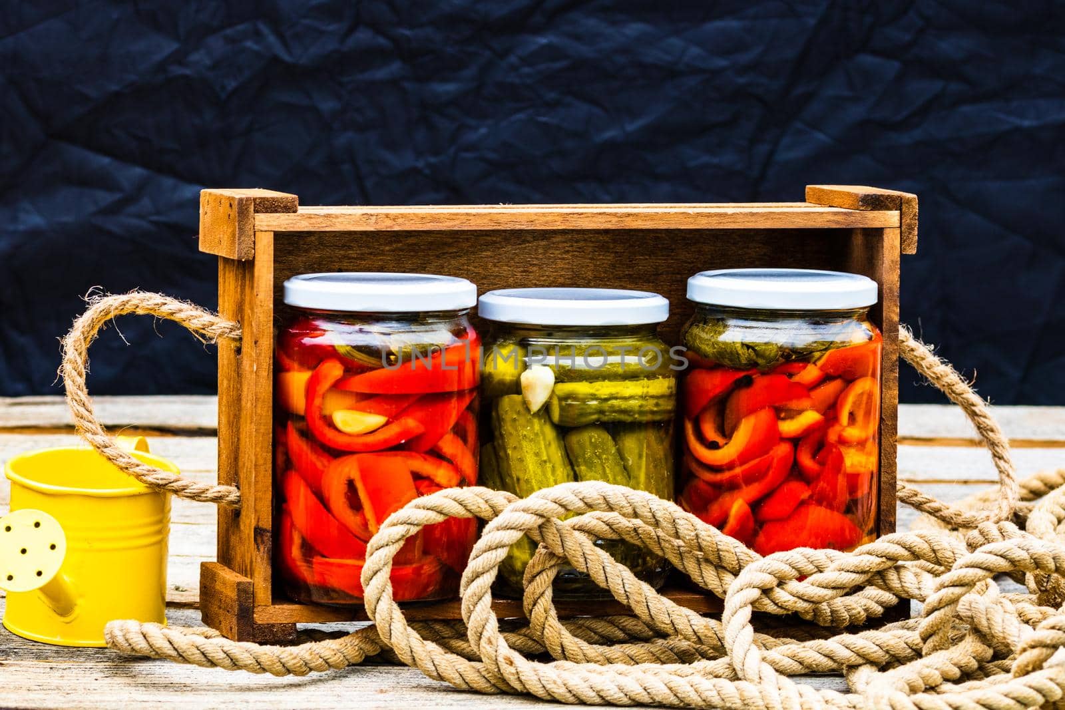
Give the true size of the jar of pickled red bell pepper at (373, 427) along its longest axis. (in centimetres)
about 14.1 cm
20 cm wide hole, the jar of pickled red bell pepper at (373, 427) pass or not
yep
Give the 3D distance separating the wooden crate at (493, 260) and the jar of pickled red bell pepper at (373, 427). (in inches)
about 5.7 in
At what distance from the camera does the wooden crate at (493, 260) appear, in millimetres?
about 1040 mm
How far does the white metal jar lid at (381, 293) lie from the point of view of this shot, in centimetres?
about 92.8 cm
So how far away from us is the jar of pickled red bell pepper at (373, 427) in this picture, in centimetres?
about 92.5 cm
